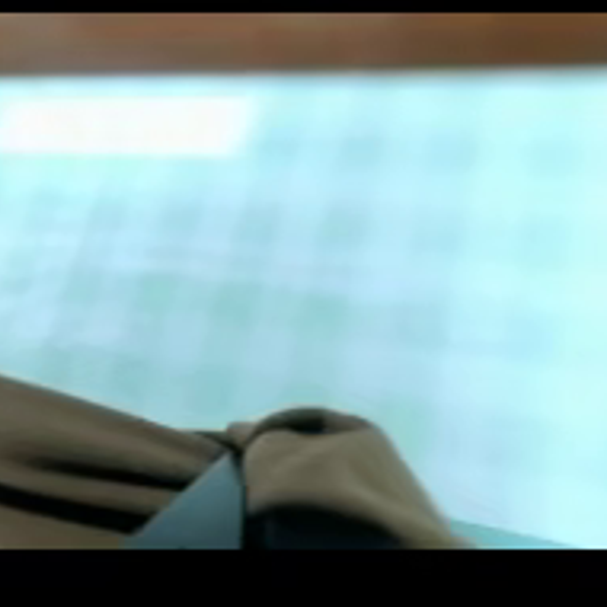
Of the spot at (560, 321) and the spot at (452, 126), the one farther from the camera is the spot at (452, 126).
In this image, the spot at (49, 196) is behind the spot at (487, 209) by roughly 128 mm.
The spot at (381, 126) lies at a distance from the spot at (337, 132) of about 38 mm.
